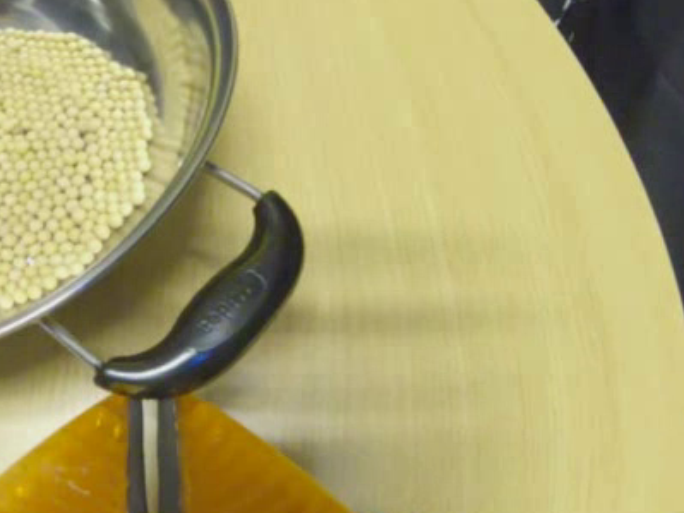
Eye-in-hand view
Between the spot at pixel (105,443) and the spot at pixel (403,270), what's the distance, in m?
About 0.151 m.
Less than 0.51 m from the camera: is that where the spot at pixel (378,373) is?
yep
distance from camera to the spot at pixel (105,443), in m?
Roughly 0.112 m.
